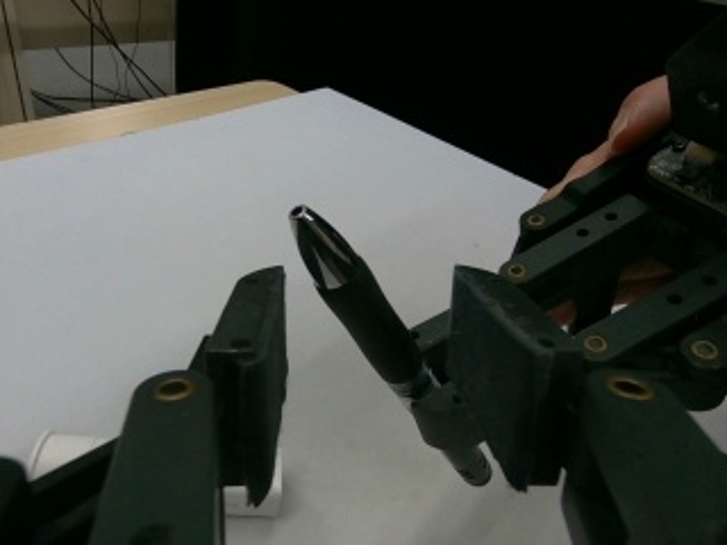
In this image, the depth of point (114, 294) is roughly 26.4 centimetres.
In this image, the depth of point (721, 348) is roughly 12.2 centimetres.
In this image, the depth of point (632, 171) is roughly 17.1 centimetres.
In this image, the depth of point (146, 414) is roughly 6.3 centimetres.
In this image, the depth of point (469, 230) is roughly 41.0 centimetres.
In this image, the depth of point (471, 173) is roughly 50.3 centimetres.
